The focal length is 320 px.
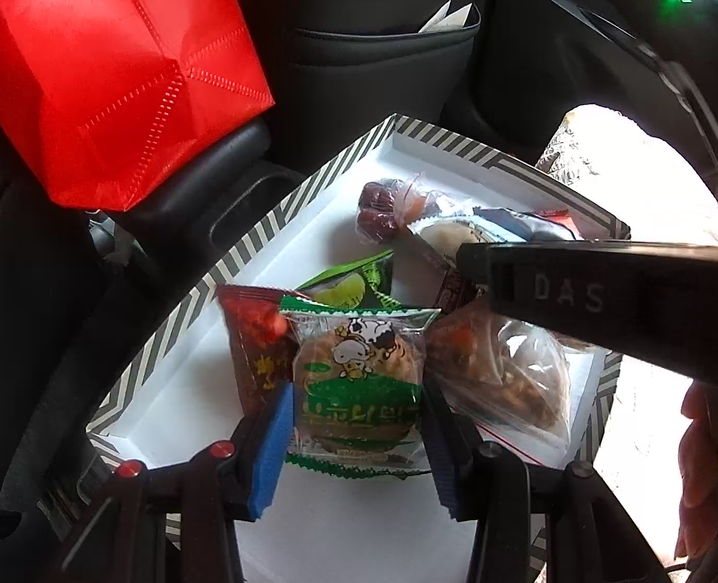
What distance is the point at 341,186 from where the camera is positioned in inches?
9.45

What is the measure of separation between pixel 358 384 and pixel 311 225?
146 mm

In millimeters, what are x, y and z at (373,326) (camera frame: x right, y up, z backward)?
(5, -13, -114)

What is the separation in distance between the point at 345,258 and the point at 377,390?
0.389ft

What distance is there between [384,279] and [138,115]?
0.171m

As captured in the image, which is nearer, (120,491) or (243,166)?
(120,491)

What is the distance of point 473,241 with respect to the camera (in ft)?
0.514

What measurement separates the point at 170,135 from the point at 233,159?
0.072 metres

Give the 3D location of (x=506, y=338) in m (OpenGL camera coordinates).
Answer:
(0.061, -0.019, -0.122)

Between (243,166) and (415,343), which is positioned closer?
(415,343)

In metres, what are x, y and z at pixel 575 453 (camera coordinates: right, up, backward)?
(0.118, -0.086, -0.129)

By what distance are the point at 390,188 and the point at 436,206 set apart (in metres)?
0.032

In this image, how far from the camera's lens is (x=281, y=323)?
146 mm

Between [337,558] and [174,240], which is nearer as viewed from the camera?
[337,558]

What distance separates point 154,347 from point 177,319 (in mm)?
21

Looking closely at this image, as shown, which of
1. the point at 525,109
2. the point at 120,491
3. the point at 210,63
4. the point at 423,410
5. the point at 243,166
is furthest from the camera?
the point at 525,109

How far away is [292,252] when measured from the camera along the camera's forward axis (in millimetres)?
216

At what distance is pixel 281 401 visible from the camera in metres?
0.101

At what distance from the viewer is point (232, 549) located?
45 mm

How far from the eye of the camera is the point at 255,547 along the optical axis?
12.1cm

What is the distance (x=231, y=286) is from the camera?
0.168m

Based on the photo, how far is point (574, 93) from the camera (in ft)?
1.517

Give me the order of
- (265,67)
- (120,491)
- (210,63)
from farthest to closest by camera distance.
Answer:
(265,67)
(210,63)
(120,491)
